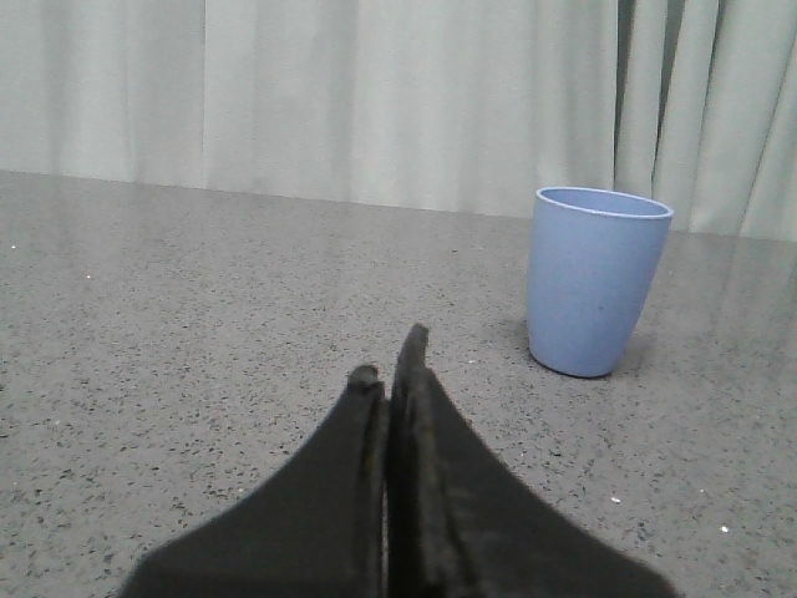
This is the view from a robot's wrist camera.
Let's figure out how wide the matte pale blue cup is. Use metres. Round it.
About 0.07 metres.
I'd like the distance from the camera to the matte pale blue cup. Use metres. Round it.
It's 0.34 metres away.
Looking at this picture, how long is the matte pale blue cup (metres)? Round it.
It comes to about 0.12 metres.
